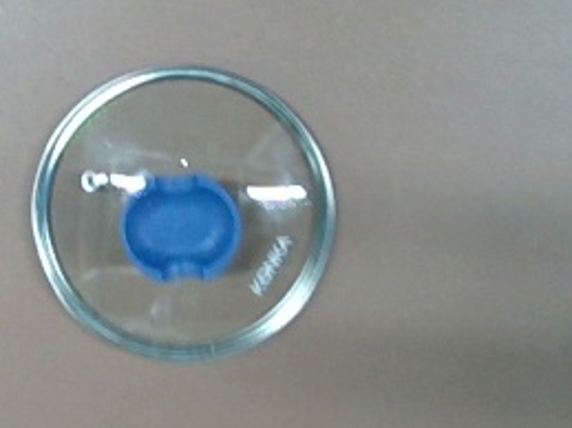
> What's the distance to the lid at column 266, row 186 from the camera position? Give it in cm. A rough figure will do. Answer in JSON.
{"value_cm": 50}
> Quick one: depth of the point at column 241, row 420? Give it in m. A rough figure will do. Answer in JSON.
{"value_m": 0.52}
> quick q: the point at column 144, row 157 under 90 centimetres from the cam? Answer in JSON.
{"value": true}
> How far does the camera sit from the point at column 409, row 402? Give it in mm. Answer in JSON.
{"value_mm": 523}
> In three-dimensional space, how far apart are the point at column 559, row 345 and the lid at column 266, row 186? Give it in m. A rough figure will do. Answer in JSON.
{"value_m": 0.19}
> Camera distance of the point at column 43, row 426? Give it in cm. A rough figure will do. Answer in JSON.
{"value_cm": 51}
